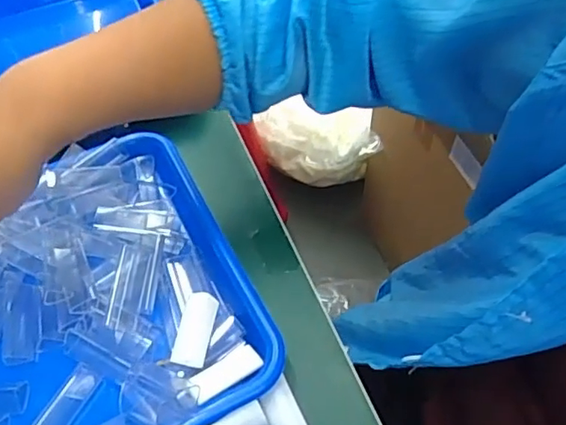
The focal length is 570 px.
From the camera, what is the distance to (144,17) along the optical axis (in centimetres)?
34.4

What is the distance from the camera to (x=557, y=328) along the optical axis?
25.3 centimetres

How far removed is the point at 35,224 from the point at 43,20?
0.313m

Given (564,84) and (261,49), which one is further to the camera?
(261,49)

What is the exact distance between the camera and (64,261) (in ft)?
1.369

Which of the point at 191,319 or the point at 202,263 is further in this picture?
the point at 202,263

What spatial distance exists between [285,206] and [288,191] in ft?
0.112

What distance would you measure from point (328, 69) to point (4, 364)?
0.294 metres

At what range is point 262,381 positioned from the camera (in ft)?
1.141

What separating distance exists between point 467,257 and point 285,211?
852mm

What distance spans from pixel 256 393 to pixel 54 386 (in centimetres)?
13.3

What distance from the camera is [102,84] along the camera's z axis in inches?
12.92

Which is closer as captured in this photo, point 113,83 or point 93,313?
point 113,83

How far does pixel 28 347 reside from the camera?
391mm

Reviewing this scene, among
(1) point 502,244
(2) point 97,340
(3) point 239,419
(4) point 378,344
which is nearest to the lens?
(1) point 502,244

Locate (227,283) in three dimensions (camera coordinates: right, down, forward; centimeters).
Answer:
(-3.8, 4.9, 39.3)

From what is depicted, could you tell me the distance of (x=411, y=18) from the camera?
28.9cm

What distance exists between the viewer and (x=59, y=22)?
638mm

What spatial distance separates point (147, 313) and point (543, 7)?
297mm

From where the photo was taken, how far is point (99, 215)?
414 millimetres

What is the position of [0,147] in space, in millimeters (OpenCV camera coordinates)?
(-158, -36, 318)

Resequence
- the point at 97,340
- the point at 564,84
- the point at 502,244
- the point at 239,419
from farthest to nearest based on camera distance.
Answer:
the point at 97,340 → the point at 239,419 → the point at 502,244 → the point at 564,84

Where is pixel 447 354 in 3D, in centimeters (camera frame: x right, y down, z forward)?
(9.3, 8.0, 32.0)
